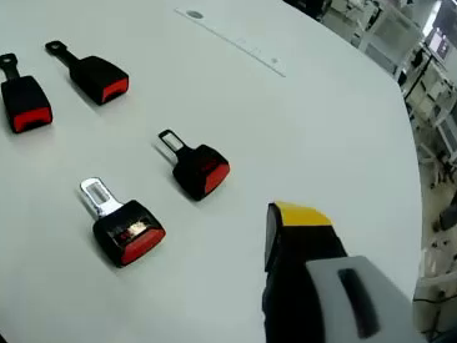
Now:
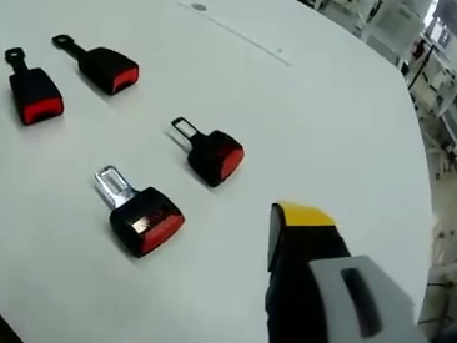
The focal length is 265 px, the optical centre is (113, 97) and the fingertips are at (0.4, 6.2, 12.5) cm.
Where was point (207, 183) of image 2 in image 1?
[191, 197]
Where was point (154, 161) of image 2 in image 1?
[139, 173]
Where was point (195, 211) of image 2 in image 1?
[177, 225]
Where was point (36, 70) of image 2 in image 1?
[27, 78]
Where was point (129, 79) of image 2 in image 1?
[119, 89]
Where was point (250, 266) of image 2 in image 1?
[232, 278]
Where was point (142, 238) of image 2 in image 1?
[123, 250]
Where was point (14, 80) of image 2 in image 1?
[5, 87]
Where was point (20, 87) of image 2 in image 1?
[11, 95]
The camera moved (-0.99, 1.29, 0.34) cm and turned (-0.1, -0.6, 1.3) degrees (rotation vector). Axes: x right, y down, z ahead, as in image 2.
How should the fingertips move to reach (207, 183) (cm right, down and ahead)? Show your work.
Match in image 1: (191, 197)
Lens distortion: too large to triangulate
Depth by eye ≈ 25.9 cm
Right of the camera ≈ 10.0 cm
Down from the camera ≈ 9.3 cm
Offset = (right, down, depth) − fingertips = (10.0, 9.3, 25.9) − (0.4, 6.2, 12.5) = (9.6, 3.1, 13.4) cm
Would closing now pinch that exact spot? no
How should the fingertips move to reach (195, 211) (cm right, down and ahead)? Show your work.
Match in image 1: (177, 225)
Lens distortion: too large to triangulate
Depth by eye ≈ 23.3 cm
Right of the camera ≈ 8.0 cm
Down from the camera ≈ 11.2 cm
Offset = (right, down, depth) − fingertips = (8.0, 11.2, 23.3) − (0.4, 6.2, 12.5) = (7.6, 5.0, 10.8) cm
Would closing now pinch that exact spot? no
